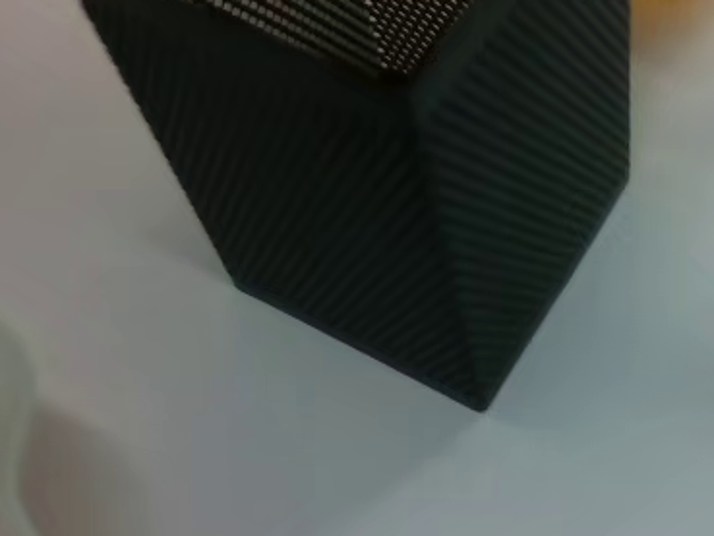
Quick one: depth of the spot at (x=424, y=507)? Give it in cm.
25.1 centimetres

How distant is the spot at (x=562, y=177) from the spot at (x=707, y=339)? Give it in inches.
2.1 inches

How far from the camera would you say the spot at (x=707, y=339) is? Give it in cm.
25.8 centimetres

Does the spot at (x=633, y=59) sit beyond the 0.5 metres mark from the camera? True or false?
false

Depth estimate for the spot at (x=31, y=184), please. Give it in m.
0.317 metres

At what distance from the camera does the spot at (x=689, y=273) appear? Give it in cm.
26.7 centimetres

